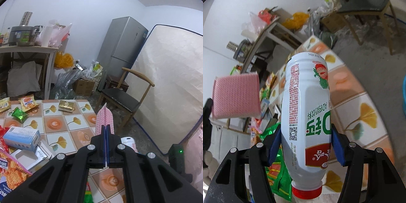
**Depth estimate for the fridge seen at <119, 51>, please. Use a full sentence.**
In camera coordinates, the fridge seen at <119, 51> has a depth of 1.520 m.

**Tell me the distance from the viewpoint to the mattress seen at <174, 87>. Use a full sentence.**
Measured from the camera, the mattress seen at <174, 87> is 0.989 m away.

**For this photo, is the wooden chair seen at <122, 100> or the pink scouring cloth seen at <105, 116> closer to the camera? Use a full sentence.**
Between the wooden chair seen at <122, 100> and the pink scouring cloth seen at <105, 116>, the one closer to the camera is the pink scouring cloth.

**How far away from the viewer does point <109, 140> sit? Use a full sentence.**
Point <109, 140> sits 0.089 m from the camera.

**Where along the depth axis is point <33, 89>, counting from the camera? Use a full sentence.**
Relative to the camera, point <33, 89> sits at a depth of 1.152 m.

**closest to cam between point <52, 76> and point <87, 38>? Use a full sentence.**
Between point <52, 76> and point <87, 38>, the lens is nearest to point <52, 76>.

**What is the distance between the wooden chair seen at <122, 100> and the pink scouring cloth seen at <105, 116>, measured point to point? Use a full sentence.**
The distance separating the wooden chair seen at <122, 100> and the pink scouring cloth seen at <105, 116> is roughly 0.844 m.

